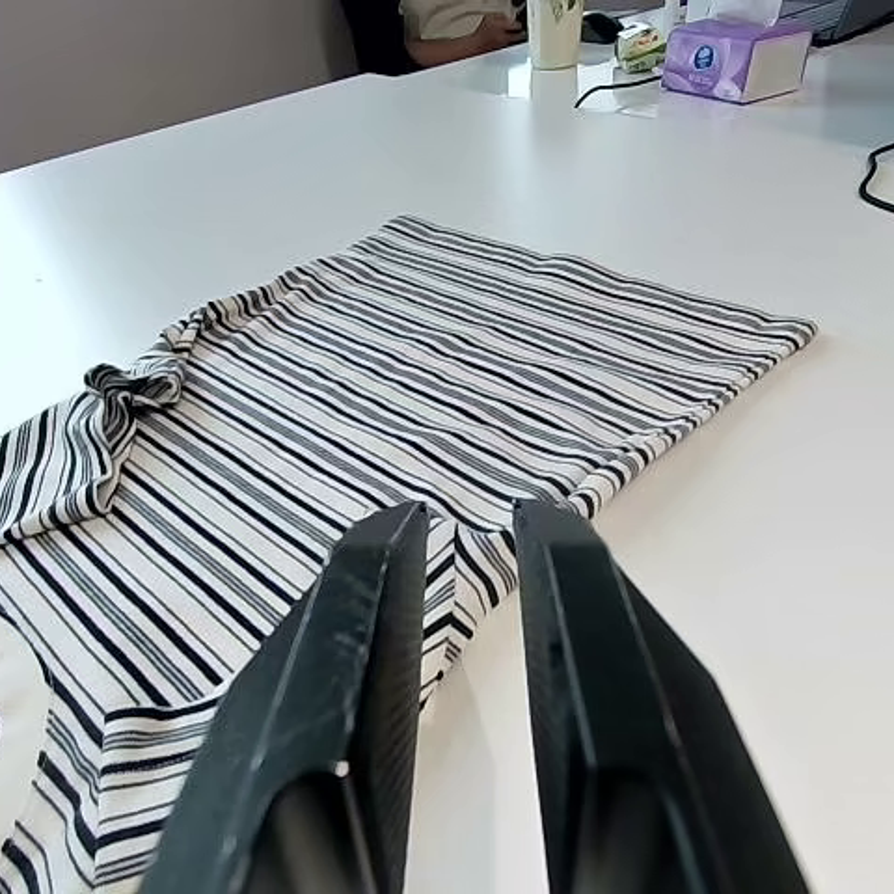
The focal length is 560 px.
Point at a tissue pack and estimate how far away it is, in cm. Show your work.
Pixel: (736, 56)
Edge pixels: (665, 57), (806, 67)
Apparent size = sqrt((806 - 665)**2 + (67 - 57)**2) = 141 px
Real size ~ 15.2 cm
Depth = focal length * real size / apparent size = 560 * 15.2 / 141 = 60.4 cm
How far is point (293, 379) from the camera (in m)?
0.318
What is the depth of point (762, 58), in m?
0.592
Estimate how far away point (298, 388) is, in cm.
31.2
